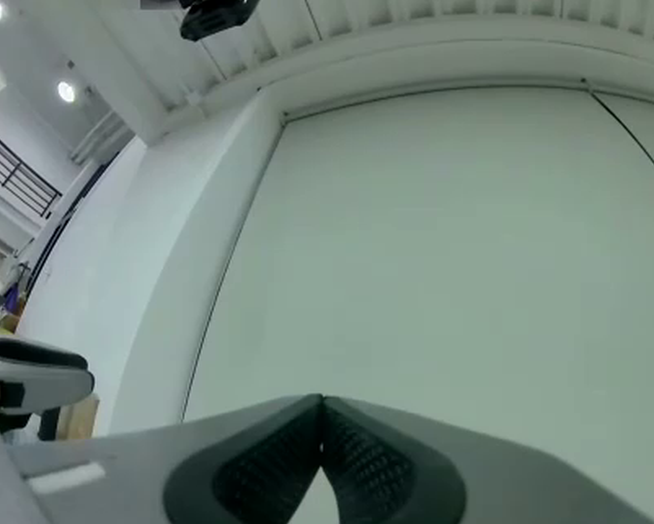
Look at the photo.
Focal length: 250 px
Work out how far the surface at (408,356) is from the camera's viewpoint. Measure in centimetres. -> 51.3cm.
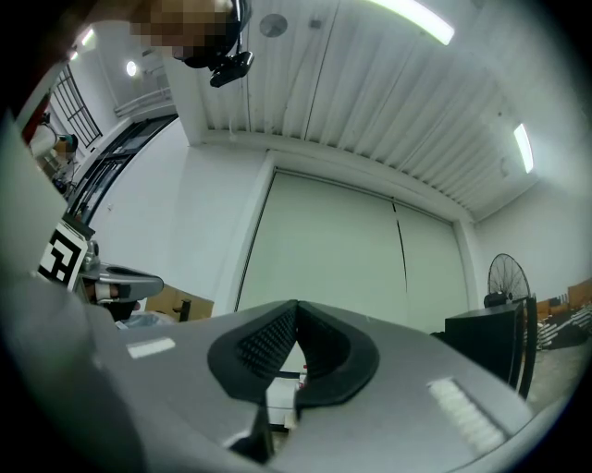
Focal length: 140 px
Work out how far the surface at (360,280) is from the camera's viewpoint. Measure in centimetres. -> 125.3cm.
